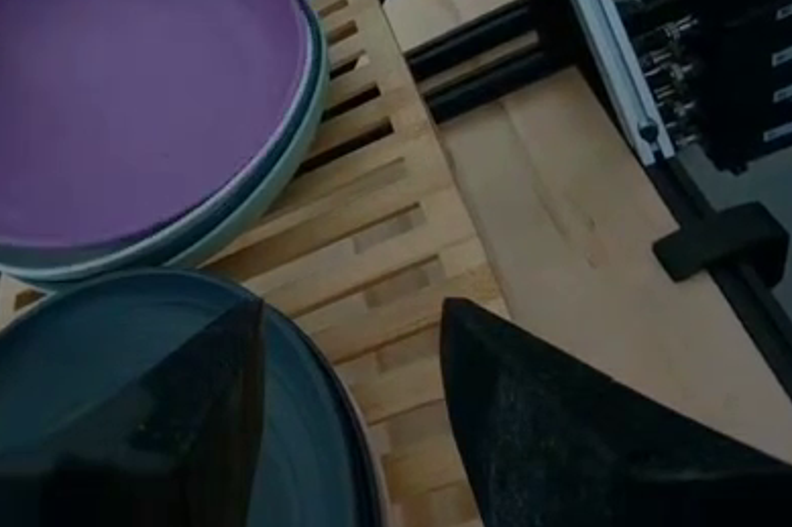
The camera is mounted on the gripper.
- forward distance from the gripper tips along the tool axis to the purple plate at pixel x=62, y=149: 8.2 in.
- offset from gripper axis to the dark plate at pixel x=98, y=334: 3.4 in left and 2.7 in down.
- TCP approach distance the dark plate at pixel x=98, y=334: 4.6 in.
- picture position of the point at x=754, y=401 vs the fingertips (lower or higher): Lower.
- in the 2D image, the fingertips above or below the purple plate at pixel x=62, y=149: Below.
